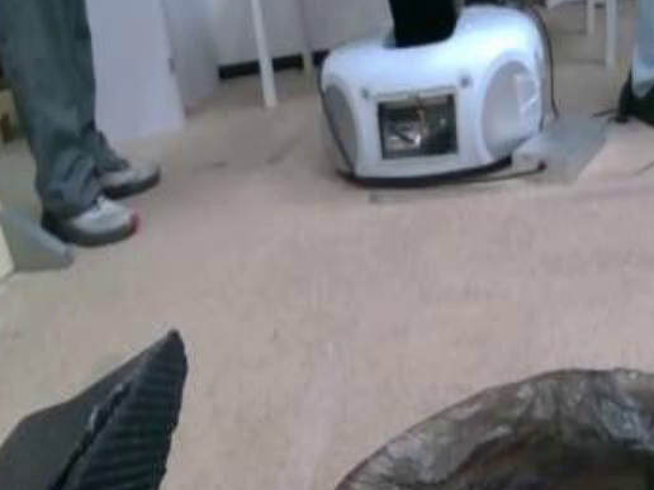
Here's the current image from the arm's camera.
Depth of the spot at pixel (548, 277) from the viewer? Tell me briefly.
Close to 88.2 cm.

How far into the scene is the spot at pixel (155, 266), counting from the camera? Tell me briefly.
Close to 113.6 cm.

How much distance lies between the spot at pixel (368, 402) and the spot at pixel (469, 136), point to point? Tell me briefly.
Somewhere around 63.2 cm.

Which is further into the scene, the spot at pixel (469, 136) or the spot at pixel (181, 38)? Answer in a sentence.
I'd go with the spot at pixel (181, 38).

Give me the direct distance from the spot at pixel (181, 38) to the spot at pixel (548, 277). Answer in a sentence.
The distance is about 149.7 cm.

Depth estimate for the spot at pixel (368, 402), please. Tell me briefly.
72.5 cm from the camera.

